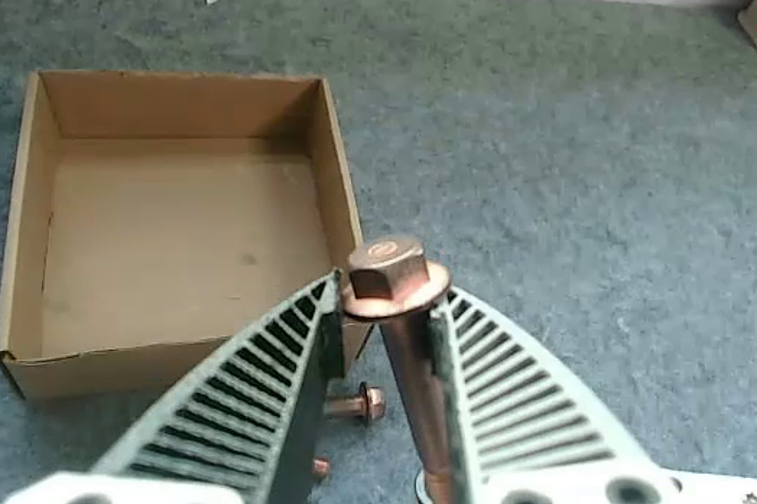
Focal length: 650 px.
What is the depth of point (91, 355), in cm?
25.8
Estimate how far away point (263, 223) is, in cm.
36.0
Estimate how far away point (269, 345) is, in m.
0.111
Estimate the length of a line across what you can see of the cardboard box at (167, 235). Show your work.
True size ≈ 14.9 cm
Endpoints: (8, 232), (359, 239)
Size in pixels = √((359 - 8)² + (239 - 232)²) = 351 px
